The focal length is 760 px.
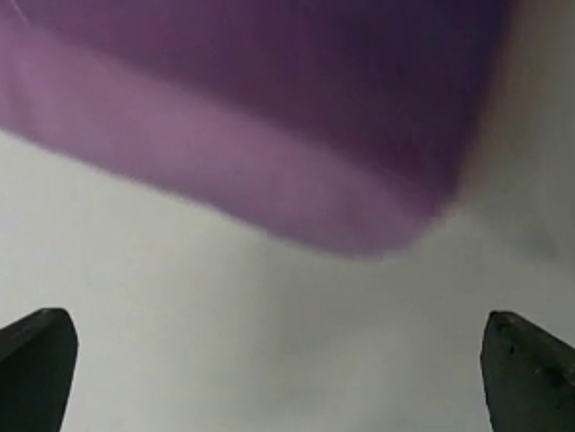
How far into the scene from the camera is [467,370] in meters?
0.200

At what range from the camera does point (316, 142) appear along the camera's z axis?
0.209 m

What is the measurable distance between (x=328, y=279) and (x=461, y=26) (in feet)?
0.270

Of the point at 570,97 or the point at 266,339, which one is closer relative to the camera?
the point at 570,97

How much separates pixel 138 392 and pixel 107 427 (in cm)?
3.0

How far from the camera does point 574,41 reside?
16.3 centimetres

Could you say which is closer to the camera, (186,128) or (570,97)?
(570,97)

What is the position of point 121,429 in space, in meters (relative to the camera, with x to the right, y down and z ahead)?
(-0.066, 0.084, 0.302)

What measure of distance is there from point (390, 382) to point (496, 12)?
10.4 centimetres

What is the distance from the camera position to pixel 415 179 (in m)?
0.197

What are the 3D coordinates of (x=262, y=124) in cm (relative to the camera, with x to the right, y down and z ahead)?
(-0.7, -2.5, 21.6)

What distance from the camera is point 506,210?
0.603ft

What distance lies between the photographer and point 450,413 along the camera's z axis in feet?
0.676

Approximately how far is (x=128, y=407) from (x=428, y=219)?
0.513 feet

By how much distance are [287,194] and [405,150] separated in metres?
0.042

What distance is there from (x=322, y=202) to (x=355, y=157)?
0.74 inches

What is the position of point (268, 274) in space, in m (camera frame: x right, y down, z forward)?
(-0.006, 0.018, 0.236)

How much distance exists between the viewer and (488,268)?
0.624 feet

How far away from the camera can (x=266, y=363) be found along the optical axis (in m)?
0.245

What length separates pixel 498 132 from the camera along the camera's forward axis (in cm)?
18.1
